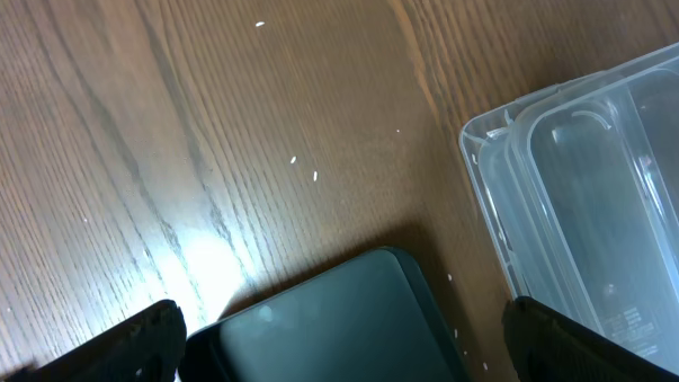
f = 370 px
From where the picture was taken, point column 140, row 15 is about 0.29 m away.
The z-distance from the camera to point column 267, row 341 is 0.30 m.
The distance from the camera to point column 466, row 220 is 0.29 m.
The real-world distance between point column 193, row 171 and point column 261, row 275 is approximately 0.10 m.
The distance between the lens and point column 261, row 275 is 0.30 m.
